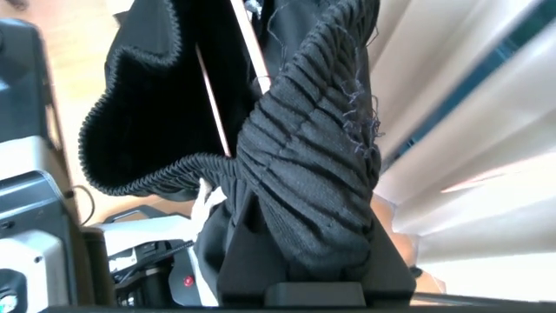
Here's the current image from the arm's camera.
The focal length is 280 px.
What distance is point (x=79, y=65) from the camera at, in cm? 144.3 cm
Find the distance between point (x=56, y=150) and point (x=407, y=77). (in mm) 840 mm
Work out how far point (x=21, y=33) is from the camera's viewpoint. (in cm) 39.9 cm
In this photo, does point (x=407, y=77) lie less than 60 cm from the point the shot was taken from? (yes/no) No
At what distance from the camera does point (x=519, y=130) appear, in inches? 22.0 in
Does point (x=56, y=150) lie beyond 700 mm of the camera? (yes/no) No
